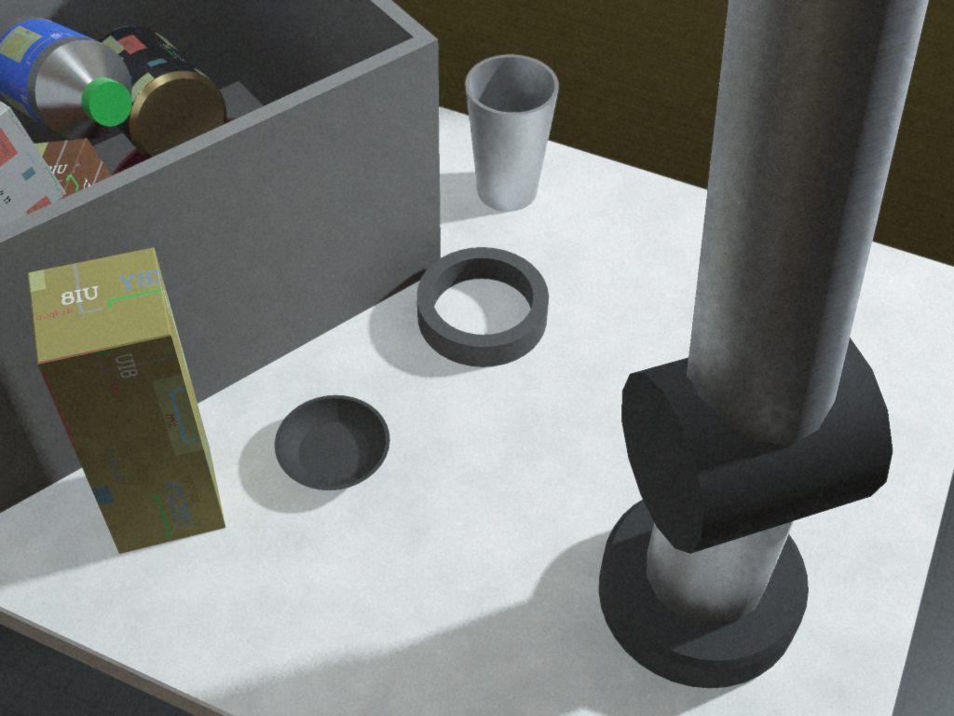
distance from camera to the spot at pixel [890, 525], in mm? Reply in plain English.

832 mm, roughly.

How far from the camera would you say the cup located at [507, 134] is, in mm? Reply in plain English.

It's roughly 935 mm from the lens.

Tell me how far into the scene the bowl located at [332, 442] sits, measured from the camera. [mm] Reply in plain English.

Roughly 863 mm.

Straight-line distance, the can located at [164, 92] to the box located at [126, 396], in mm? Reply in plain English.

I get 283 mm.

